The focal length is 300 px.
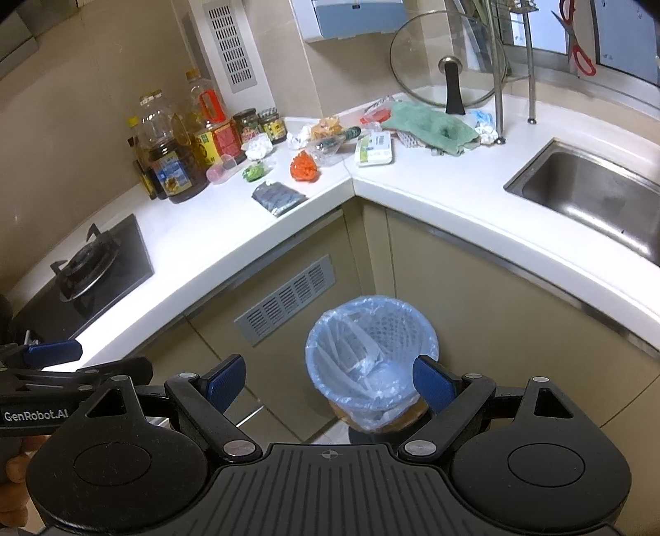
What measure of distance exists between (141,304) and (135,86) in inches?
26.89

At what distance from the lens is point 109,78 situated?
55.1cm

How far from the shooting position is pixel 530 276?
0.351m

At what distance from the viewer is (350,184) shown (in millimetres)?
534

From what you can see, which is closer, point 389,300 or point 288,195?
point 288,195

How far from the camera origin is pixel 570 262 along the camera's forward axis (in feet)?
0.919

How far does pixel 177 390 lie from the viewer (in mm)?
81

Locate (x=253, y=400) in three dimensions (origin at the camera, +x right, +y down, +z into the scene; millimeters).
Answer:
(-168, 272, 673)

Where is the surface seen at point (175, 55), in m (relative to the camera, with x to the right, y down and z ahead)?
(-0.443, -0.675, 0.636)

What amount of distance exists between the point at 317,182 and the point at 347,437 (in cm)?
87.6

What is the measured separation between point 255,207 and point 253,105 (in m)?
0.440

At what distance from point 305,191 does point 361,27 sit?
1.437 ft

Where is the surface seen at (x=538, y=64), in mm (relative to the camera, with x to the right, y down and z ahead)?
(600, -618, 529)

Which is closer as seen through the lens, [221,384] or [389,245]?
[221,384]

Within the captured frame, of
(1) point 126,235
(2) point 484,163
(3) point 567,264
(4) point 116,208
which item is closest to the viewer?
(3) point 567,264

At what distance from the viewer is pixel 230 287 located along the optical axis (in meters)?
0.496

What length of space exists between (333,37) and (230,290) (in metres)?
0.565

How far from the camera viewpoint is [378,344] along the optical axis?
68.6cm

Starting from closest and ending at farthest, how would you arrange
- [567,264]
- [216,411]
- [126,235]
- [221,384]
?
[216,411] → [221,384] → [567,264] → [126,235]

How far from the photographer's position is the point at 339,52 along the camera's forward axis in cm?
59.3

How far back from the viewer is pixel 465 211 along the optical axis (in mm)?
388

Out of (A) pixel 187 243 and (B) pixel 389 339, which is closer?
(A) pixel 187 243

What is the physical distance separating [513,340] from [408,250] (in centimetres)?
25.9
